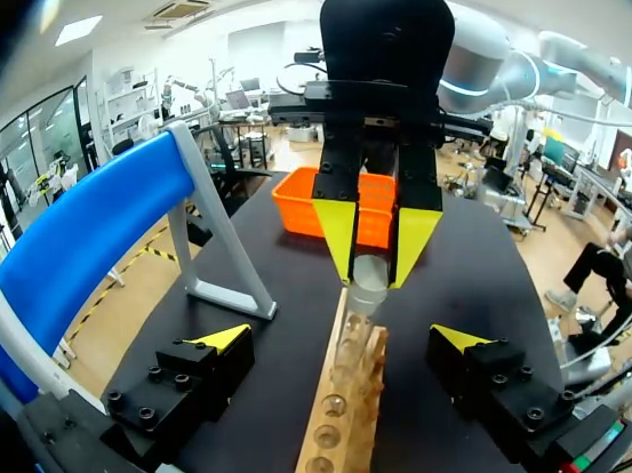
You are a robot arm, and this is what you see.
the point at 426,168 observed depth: 11.0 centimeters.
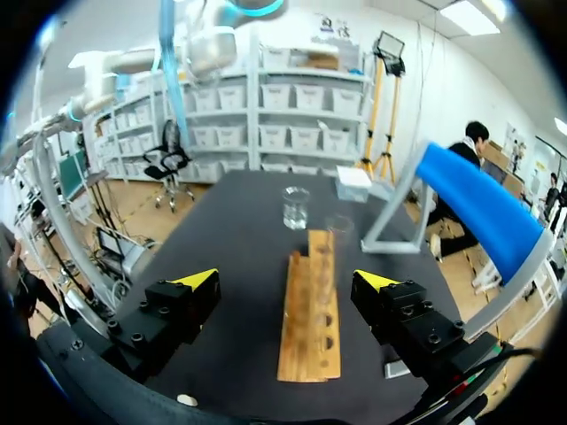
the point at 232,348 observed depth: 21.3 centimeters.
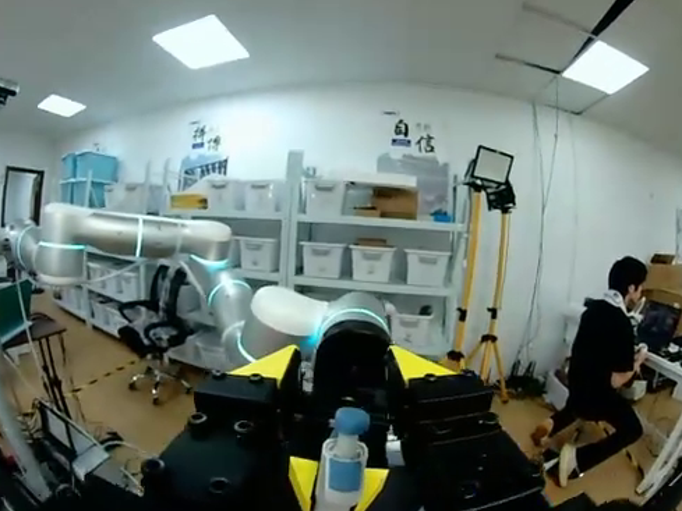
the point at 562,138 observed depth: 203.0 centimeters.
